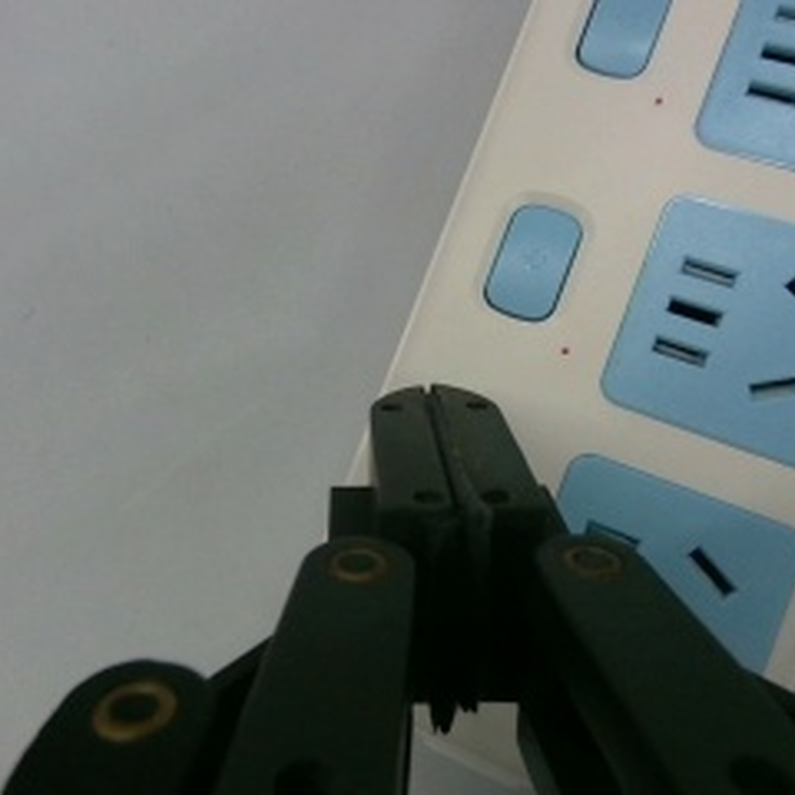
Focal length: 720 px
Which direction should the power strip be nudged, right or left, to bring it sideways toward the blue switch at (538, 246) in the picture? left
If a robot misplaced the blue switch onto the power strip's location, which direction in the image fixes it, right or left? left
